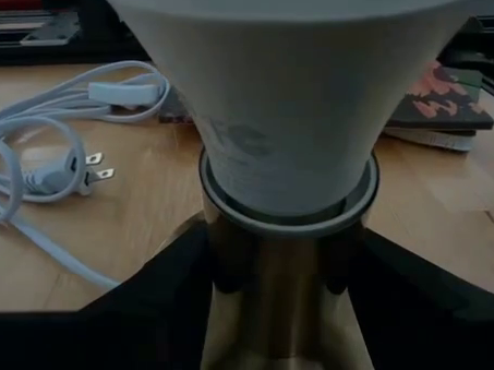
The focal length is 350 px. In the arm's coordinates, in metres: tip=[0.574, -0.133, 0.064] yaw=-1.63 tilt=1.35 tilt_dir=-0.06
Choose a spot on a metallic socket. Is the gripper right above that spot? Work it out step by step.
Metallic socket: pixel (288, 266)
Going straight down, the gripper lands at: (271, 331)
Gap right in the picture ~ -0.001 m
Gap up in the picture ~ -0.027 m (measured parallel to the ground, though from here the point appears above the landing spot)
Picture right, in the arm's axes = (cos(yaw), sin(yaw)) = (cos(-1.63), sin(-1.63)) = (-0.059, -0.998)
Picture up, in the arm's axes = (-sin(yaw), cos(yaw)) = (0.998, -0.059)
Move = gap right * picture right + gap up * picture up = -0.001 * (-0.059, -0.998) + (-0.027) * (0.998, -0.059) = (-0.027, 0.003) m
New position = tip + move = (0.574, -0.133) + (-0.027, 0.003) = (0.547, -0.130) m
Distance to move = sqrt((-0.027)**2 + 0.003**2) = 0.027 m
Lined up (within 0.02 m)? 0.027 >= 0.02, so no
